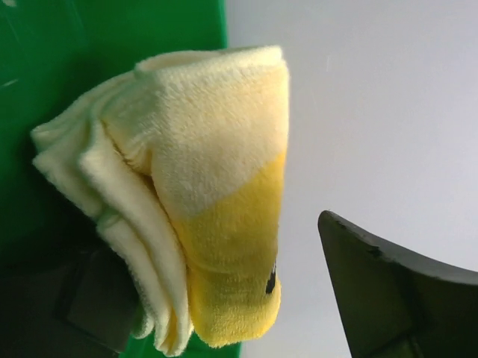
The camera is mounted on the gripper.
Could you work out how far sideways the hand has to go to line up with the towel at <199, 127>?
0.009 meters to the left
